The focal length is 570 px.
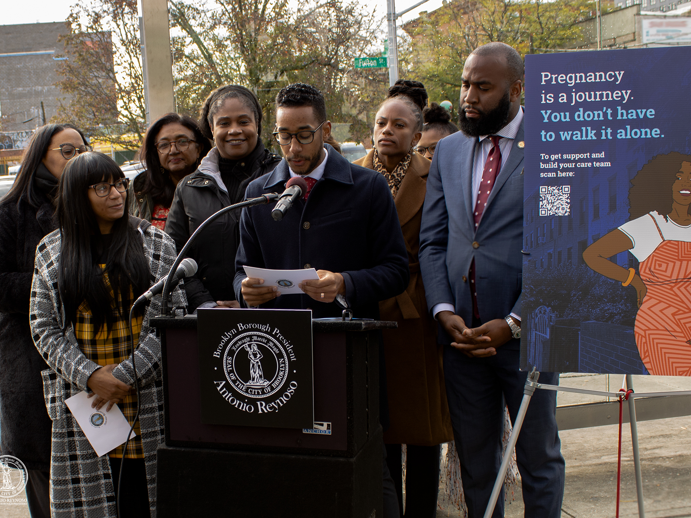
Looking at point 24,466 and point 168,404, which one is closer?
point 168,404

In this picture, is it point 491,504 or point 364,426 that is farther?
point 491,504

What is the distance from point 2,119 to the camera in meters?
43.2

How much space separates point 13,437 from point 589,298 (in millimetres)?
2480

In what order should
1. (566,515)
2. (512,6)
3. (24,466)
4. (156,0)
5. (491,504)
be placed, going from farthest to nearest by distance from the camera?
1. (512,6)
2. (156,0)
3. (566,515)
4. (24,466)
5. (491,504)

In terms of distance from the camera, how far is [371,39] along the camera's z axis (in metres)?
9.47

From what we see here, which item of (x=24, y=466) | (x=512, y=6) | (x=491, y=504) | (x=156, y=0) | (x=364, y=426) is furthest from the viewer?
(x=512, y=6)

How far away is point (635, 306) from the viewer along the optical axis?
1.96 meters

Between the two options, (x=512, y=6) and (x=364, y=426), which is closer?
(x=364, y=426)

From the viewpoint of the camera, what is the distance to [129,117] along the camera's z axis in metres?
10.1

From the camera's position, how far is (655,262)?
1.94 meters

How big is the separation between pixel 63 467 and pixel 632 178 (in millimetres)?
2441

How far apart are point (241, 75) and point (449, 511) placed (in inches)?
212

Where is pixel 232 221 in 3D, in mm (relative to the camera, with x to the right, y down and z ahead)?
(-550, -182, 2819)

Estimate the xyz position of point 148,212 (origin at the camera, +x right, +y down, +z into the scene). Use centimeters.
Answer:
(-107, -25, 316)

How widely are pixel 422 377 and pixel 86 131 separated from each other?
1255 centimetres

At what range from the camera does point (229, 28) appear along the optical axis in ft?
23.9

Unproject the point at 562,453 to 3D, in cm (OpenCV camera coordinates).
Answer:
(150, 134, 393)

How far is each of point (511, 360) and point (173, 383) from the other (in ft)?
4.39

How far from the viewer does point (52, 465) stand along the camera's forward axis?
2.38 metres

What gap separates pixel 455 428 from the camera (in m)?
2.51

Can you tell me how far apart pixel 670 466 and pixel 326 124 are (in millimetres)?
3080

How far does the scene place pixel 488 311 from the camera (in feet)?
7.71
